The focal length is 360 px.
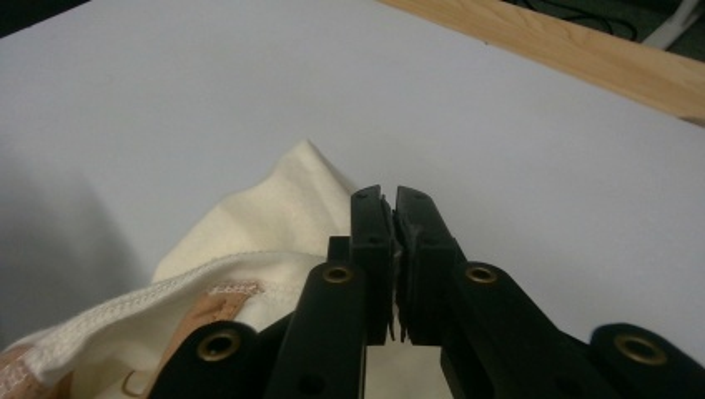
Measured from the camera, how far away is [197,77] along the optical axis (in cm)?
29.4

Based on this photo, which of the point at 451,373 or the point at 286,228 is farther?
the point at 286,228

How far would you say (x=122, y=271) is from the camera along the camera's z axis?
193 mm

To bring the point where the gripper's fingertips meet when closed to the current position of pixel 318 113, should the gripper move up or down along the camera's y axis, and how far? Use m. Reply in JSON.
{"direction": "up", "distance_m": 0.065}

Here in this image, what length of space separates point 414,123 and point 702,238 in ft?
0.51

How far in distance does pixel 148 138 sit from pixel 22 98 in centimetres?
15.0

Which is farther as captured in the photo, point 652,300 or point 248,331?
point 652,300

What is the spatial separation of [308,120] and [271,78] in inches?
2.41

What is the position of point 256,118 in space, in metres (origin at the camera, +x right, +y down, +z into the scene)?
(-0.067, -0.056, 0.254)

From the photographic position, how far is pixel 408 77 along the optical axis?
26.3cm

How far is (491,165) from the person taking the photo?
0.681 feet

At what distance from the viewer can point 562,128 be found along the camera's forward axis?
219 mm

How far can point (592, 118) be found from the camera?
0.22 metres

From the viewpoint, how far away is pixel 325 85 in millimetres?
267

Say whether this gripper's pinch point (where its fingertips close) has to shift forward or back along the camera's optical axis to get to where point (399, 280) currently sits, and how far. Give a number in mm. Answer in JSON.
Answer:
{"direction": "back", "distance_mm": 26}

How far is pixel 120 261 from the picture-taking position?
0.20m

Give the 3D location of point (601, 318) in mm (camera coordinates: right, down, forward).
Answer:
(107, 51, 154)

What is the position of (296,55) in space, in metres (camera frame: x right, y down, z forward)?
(-0.045, -0.117, 0.296)

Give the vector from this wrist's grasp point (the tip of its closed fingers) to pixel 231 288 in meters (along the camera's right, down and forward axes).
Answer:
(-0.048, 0.023, 0.007)

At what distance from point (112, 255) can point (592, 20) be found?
171.2cm

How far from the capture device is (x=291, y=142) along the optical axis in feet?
0.77

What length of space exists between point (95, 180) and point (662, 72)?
1.349 feet

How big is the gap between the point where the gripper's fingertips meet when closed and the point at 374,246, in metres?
0.03

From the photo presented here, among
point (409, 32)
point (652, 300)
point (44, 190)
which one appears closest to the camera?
point (652, 300)

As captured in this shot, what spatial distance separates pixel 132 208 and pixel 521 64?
27.9cm

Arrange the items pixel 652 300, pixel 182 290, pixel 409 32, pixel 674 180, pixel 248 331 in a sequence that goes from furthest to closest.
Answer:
pixel 409 32 > pixel 674 180 > pixel 652 300 > pixel 182 290 > pixel 248 331

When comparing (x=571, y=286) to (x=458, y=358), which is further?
(x=571, y=286)
